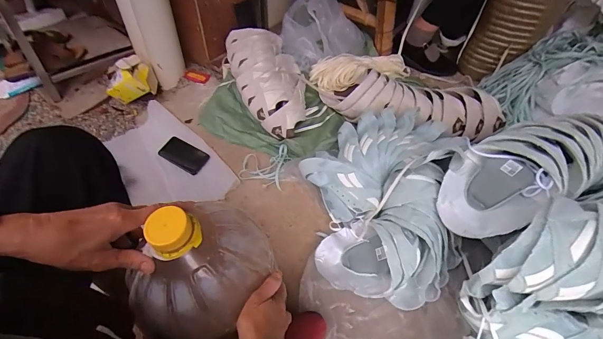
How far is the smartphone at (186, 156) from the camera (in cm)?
93.7
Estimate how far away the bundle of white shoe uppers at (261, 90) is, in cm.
93.6
